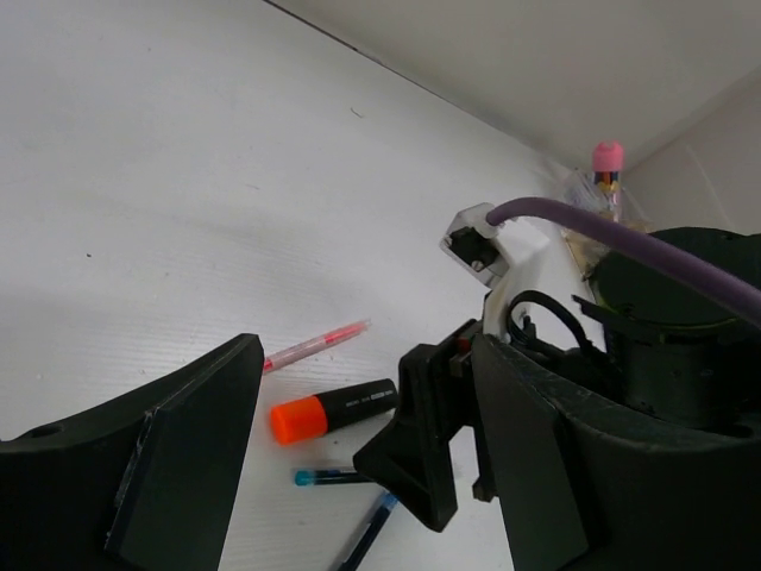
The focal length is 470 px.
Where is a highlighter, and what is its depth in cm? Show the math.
Position in the image: (310, 416)
Opposite edges: (328, 391), (339, 427)
Apparent span = √((339 − 328)² + (427 − 391)²) = 38 px
True span ≈ 2.5 cm
Distance = focal length × true span ÷ apparent span = 470 × 2.5 ÷ 38 = 30.9 cm
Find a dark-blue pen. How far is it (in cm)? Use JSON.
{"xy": [378, 514], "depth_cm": 31.2}
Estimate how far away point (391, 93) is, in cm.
58.7
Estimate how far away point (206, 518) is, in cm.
10.1
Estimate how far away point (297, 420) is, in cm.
29.7
